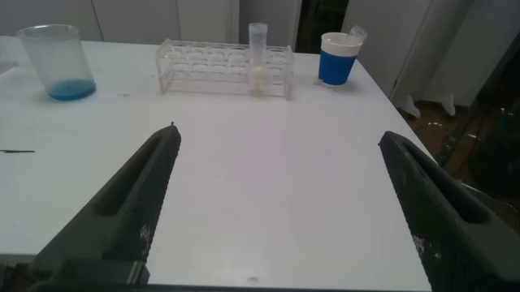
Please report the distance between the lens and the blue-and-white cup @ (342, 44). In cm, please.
51.8

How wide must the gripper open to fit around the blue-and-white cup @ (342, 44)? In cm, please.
6.3

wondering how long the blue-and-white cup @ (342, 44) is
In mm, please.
99

